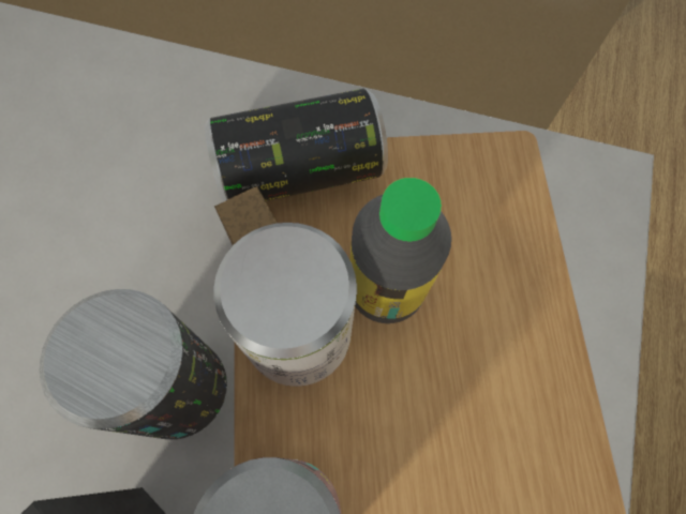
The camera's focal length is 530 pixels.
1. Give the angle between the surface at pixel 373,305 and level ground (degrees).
90
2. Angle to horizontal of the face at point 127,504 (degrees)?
90
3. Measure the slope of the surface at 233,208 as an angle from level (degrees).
0
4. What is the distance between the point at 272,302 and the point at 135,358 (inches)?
2.7
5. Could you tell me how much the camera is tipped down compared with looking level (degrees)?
69
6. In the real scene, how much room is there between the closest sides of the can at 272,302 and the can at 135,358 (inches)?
0.7
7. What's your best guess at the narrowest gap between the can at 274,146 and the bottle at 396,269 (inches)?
1.8
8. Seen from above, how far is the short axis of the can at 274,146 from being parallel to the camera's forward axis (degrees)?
14
